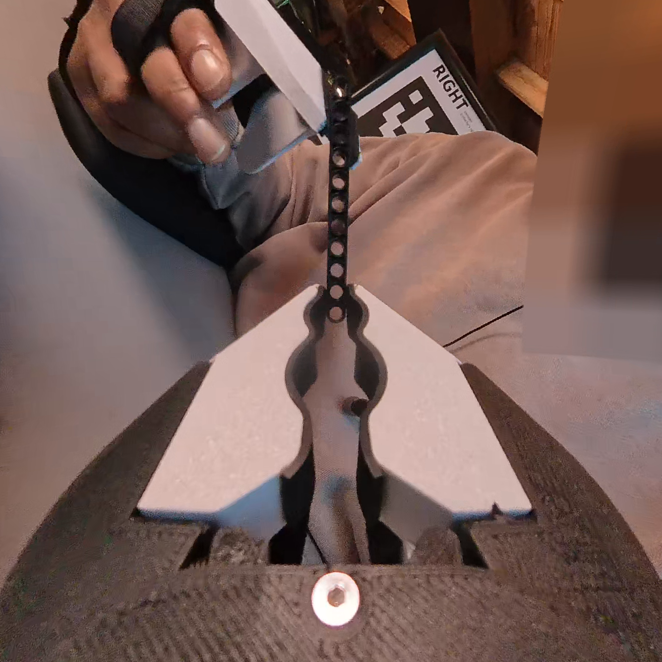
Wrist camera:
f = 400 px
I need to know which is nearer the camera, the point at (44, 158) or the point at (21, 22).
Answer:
The point at (44, 158)
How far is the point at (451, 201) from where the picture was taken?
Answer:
About 33.3 centimeters
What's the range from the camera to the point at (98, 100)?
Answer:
About 20.1 centimeters
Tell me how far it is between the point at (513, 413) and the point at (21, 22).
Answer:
About 39.8 centimeters
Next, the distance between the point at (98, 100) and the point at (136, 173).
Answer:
About 7.6 centimeters
